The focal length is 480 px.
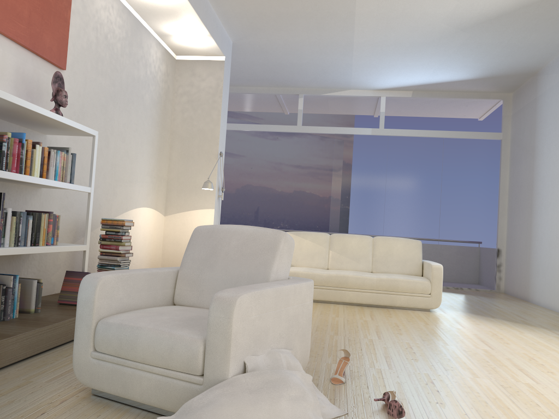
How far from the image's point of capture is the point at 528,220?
299 inches

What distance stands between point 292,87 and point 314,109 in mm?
1348

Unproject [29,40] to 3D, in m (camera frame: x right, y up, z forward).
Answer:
(-1.91, 1.29, 3.68)

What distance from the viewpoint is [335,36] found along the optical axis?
265 inches

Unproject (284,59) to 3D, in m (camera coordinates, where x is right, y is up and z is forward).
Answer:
(0.08, 2.40, 7.72)

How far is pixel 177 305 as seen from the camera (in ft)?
9.18

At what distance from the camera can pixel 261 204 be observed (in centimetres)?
1447

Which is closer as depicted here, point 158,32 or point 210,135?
point 158,32

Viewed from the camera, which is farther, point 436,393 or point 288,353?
point 436,393

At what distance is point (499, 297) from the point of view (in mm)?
7769

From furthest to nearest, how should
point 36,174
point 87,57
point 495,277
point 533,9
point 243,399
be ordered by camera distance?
1. point 495,277
2. point 533,9
3. point 87,57
4. point 36,174
5. point 243,399

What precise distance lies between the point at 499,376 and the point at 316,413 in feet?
5.40

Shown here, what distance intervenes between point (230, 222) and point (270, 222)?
136cm

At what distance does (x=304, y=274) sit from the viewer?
233 inches

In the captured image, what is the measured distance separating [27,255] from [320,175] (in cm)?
1234

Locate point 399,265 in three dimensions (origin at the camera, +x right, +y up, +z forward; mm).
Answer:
(1561, -736, 6307)

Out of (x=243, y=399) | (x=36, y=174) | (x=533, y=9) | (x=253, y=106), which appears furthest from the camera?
(x=253, y=106)

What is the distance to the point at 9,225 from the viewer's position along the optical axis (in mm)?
3043

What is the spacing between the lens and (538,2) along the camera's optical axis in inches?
214

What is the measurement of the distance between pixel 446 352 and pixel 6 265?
133 inches

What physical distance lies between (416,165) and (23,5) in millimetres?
6957

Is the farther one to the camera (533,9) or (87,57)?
(533,9)

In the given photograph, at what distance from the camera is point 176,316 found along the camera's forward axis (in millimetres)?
2357
